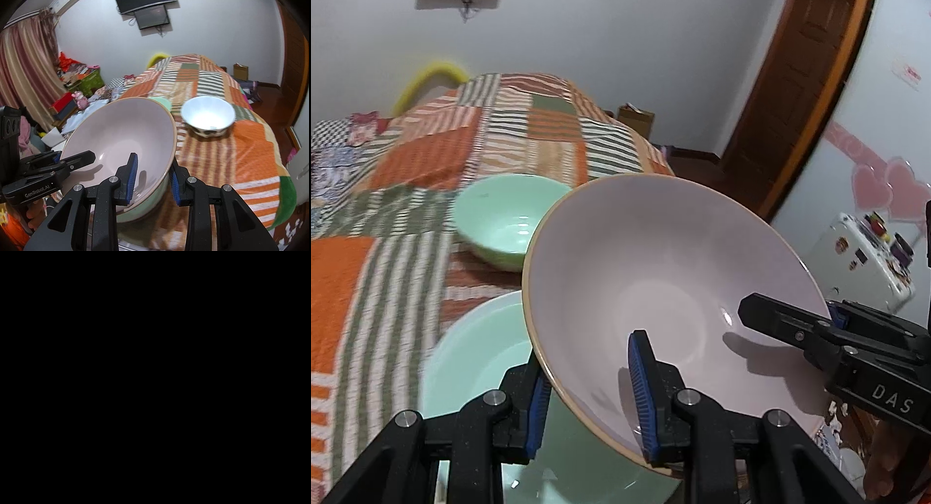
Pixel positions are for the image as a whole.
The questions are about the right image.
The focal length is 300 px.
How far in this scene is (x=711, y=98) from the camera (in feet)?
6.527

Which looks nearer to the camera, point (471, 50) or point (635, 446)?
point (635, 446)

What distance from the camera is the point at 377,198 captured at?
31.6 centimetres

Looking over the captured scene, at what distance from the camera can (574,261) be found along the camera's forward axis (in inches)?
5.33

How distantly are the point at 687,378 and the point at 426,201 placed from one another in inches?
15.42

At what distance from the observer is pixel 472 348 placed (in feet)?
0.637

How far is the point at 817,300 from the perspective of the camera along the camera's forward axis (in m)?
0.146

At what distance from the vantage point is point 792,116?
169.4cm

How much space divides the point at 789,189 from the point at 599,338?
1.466 metres

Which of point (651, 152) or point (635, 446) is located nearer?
point (635, 446)

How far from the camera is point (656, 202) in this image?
0.172 m

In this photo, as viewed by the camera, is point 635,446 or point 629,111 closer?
point 635,446

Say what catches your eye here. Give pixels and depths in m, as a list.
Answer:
- green plate (476,354): 0.193 m
- pink bowl (671,287): 0.176 m

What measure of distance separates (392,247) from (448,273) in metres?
0.091

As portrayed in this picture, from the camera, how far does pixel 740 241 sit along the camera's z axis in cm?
17.8

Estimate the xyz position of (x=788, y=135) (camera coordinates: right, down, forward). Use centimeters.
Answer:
(118.0, -80.7, 175.7)

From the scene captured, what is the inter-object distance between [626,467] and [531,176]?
0.320 meters

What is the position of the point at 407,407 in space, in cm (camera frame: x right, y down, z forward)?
(-15.5, 11.5, 15.9)
